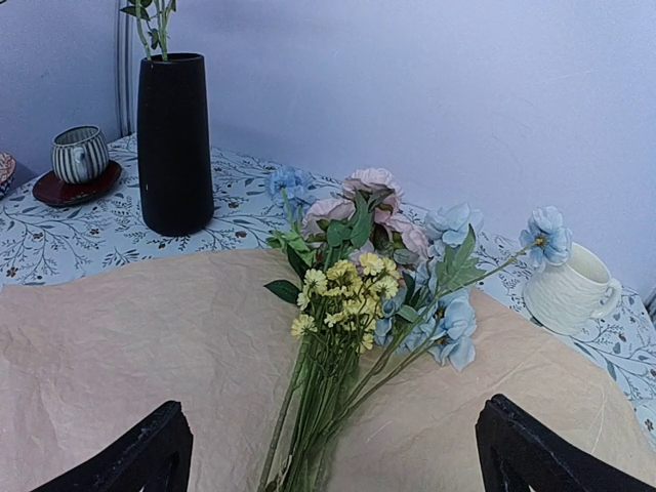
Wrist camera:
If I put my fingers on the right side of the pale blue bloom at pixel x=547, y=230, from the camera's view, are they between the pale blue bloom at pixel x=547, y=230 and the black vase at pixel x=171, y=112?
no
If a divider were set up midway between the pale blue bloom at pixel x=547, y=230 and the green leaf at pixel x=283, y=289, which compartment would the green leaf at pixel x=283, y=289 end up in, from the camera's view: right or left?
left
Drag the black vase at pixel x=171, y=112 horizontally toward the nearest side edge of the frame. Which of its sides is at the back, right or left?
right
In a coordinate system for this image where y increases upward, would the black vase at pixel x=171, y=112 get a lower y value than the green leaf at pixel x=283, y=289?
no
